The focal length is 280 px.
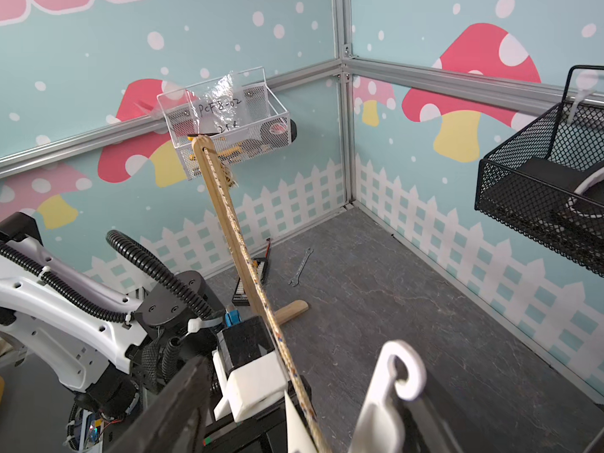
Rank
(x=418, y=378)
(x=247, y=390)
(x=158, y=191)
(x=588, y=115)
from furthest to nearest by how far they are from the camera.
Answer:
(x=158, y=191) > (x=588, y=115) > (x=247, y=390) > (x=418, y=378)

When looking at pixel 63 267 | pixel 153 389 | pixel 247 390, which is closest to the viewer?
pixel 247 390

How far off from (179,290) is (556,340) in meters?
0.69

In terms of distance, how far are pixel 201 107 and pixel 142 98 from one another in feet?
0.43

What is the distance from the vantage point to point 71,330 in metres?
0.31

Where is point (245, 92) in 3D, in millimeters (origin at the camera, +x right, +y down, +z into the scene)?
(-132, -291, 649)

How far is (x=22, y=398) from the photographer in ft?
2.05

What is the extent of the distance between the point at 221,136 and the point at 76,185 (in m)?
0.36

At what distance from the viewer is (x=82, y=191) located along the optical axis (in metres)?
0.64

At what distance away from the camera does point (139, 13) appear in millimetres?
542

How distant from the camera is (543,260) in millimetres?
521

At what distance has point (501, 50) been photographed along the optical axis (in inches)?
17.81

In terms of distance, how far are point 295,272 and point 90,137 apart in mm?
555

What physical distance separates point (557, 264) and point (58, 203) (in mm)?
1010

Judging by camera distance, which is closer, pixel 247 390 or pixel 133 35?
pixel 247 390

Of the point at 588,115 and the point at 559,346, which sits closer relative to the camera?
the point at 588,115

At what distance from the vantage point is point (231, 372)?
0.576 ft

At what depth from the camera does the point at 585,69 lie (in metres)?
0.35

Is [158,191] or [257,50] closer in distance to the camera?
[257,50]

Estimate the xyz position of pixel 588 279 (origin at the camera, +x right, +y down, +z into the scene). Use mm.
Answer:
(466, 80, 470)

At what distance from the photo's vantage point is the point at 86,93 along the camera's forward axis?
1.838ft

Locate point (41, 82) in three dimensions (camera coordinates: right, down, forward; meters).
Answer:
(-0.496, -0.254, 0.522)

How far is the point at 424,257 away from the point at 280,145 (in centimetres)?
48.0
